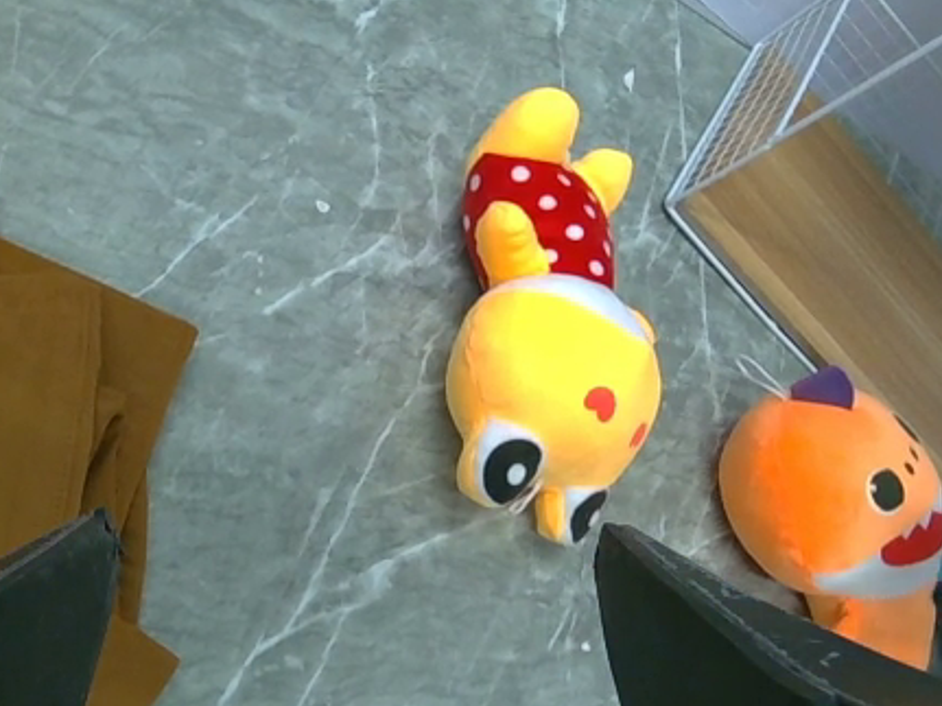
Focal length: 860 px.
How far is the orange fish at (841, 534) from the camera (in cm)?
44.8
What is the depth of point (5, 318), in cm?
28.2
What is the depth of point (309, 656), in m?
0.366
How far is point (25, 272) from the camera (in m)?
0.323
